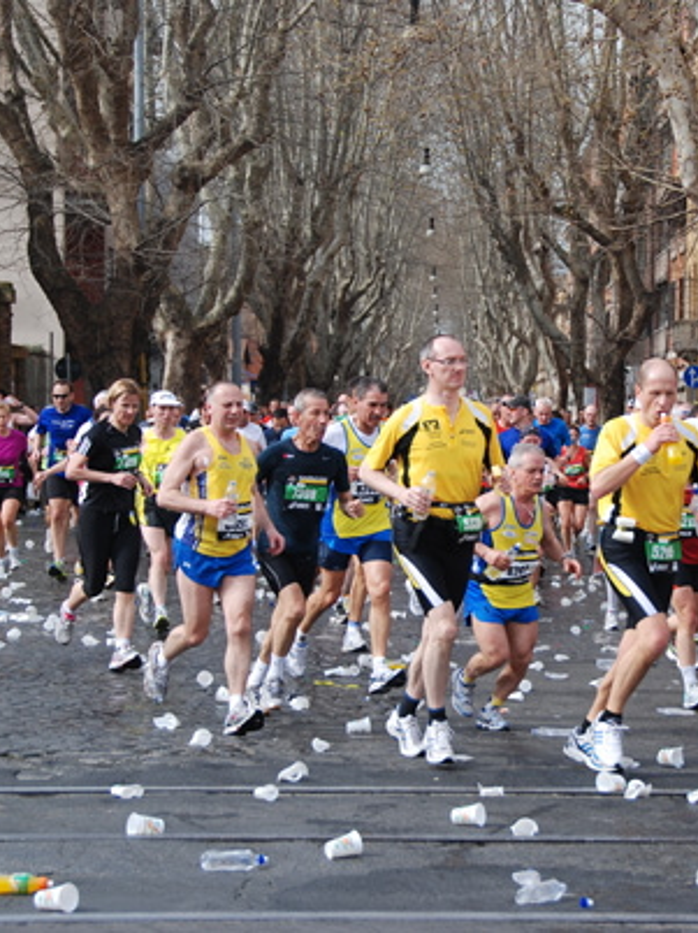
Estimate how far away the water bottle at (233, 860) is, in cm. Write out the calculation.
Edges: (199, 860), (268, 860)
Physical size ≈ 24.6 cm
Size in the image = 268 − 199 = 69 px
Focal length ≈ 1670 px
Distance = focal length × physical size / size in the image = 1670 × 24.6 / 69 = 595.4 cm
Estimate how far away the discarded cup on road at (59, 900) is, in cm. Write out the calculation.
Edges: (32, 897), (80, 897)
Physical size ≈ 15.4 cm
Size in the image = 80 − 32 = 48 px
Distance = focal length × physical size / size in the image = 1670 × 15.4 / 48 = 535.8 cm
